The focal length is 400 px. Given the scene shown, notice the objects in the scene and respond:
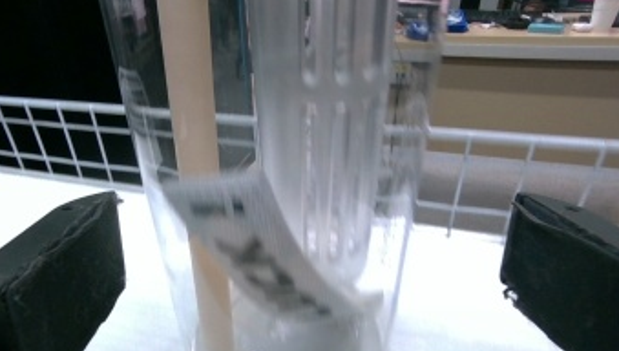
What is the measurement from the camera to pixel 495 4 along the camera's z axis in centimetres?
165.4

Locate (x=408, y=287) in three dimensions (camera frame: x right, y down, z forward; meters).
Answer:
(0.042, 0.048, 0.172)

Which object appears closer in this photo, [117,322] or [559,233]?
[559,233]

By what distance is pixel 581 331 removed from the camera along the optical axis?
3.02 inches

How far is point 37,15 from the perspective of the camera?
1069 millimetres

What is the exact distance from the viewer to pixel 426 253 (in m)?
0.19

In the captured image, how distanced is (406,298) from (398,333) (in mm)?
19

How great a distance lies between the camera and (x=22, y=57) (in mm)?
1075

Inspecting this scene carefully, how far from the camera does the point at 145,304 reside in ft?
0.52

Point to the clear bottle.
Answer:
(285,189)

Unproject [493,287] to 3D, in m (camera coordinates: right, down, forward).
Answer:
(0.078, 0.048, 0.174)

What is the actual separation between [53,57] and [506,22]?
1500 mm

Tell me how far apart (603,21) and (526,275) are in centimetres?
158.9

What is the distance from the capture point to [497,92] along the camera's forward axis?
1.43 metres

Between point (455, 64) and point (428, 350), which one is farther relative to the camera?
point (455, 64)

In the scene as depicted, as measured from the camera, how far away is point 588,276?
2.93 inches

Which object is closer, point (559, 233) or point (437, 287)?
point (559, 233)
